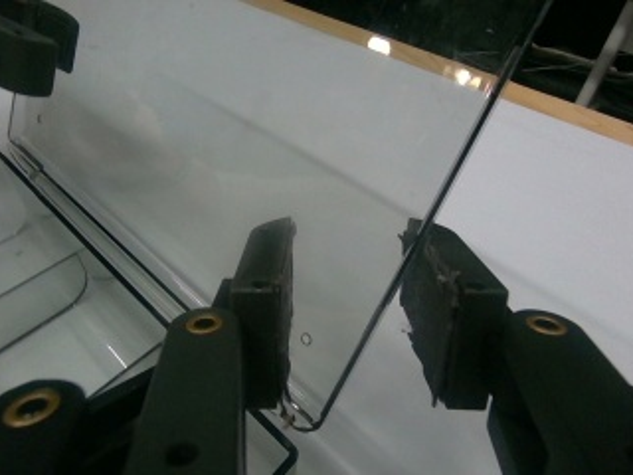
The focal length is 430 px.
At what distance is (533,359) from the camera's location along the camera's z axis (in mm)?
66

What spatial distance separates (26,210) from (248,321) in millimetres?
200

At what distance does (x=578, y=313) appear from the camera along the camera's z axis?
189 mm

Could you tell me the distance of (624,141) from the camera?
0.319m

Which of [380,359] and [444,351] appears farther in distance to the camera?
[380,359]

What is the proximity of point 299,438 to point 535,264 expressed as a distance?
0.454 ft

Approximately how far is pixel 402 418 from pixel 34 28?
210mm

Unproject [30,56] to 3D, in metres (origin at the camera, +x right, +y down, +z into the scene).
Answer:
(-0.103, -0.065, 0.151)

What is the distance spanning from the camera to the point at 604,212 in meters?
0.238

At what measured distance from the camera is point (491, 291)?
2.99 inches

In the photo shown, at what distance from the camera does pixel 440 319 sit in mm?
83

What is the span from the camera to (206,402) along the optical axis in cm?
5.6

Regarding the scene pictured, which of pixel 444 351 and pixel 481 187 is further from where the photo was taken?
pixel 481 187

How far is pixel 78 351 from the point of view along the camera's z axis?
0.536 feet

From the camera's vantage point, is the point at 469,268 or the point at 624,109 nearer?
the point at 469,268

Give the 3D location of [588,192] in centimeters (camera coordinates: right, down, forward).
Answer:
(15.6, -2.6, 24.9)

